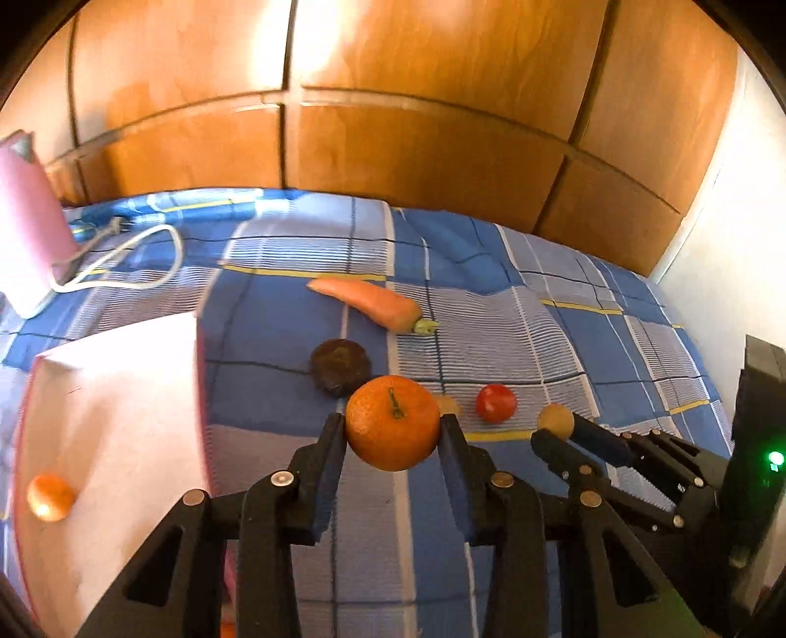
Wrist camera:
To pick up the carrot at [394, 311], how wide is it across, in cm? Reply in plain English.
The span of the carrot at [394, 311] from edge to edge is 2.7 centimeters.
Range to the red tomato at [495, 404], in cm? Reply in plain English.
The red tomato at [495, 404] is at a depth of 19.8 centimeters.
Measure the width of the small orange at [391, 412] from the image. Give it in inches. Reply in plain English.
The small orange at [391, 412] has a width of 1.4 inches.
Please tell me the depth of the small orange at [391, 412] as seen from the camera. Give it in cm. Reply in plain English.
From the viewpoint of this photo, the small orange at [391, 412] is 10.7 centimeters away.
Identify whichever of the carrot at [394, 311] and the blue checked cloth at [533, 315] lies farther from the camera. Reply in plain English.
Between the carrot at [394, 311] and the blue checked cloth at [533, 315], the greater distance from the camera belongs to the blue checked cloth.
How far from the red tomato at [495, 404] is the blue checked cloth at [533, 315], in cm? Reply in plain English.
distance from the blue checked cloth at [533, 315] to the red tomato at [495, 404] is roughly 12.1 centimeters
